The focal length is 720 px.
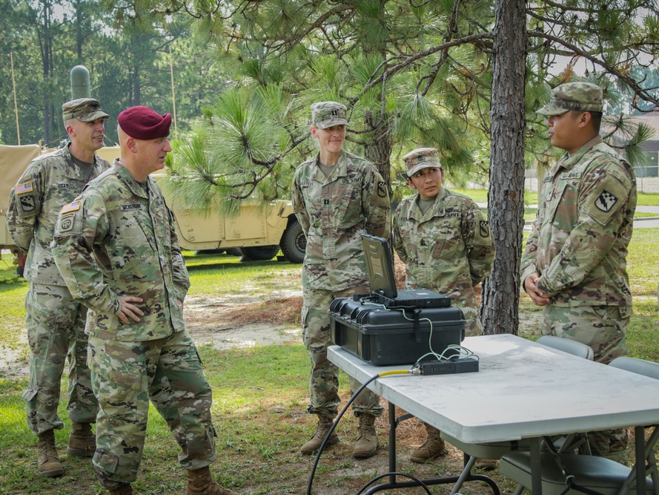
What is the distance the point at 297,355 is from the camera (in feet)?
22.3

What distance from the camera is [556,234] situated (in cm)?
335

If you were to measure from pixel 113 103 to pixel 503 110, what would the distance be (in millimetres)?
34933

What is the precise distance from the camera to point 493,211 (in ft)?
15.8

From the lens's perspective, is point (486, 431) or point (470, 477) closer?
point (486, 431)

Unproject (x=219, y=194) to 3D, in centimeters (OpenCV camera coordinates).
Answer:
(-93, -45, 610)

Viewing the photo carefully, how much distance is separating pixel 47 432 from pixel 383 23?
4043 mm

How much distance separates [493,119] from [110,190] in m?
2.66

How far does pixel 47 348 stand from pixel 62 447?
2.52 ft

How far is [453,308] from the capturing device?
2773mm

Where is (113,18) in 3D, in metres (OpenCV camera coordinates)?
(-2.08, -2.21, 6.93)

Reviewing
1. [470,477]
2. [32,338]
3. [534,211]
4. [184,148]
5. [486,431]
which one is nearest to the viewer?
[486,431]

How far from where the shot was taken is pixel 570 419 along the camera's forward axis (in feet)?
6.64

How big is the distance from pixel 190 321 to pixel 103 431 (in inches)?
220

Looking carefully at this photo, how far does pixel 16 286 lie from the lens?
474 inches

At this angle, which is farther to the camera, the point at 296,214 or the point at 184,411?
the point at 296,214

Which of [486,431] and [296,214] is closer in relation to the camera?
[486,431]

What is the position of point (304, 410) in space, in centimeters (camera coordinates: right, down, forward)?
(-18, 114, 505)

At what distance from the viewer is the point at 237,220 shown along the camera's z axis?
13.3 m

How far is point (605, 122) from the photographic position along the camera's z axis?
615 centimetres

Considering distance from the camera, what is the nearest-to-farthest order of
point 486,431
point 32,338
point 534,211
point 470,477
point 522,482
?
point 486,431 → point 522,482 → point 470,477 → point 32,338 → point 534,211

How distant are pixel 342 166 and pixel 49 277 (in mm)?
1773

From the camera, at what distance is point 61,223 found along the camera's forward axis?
316 centimetres
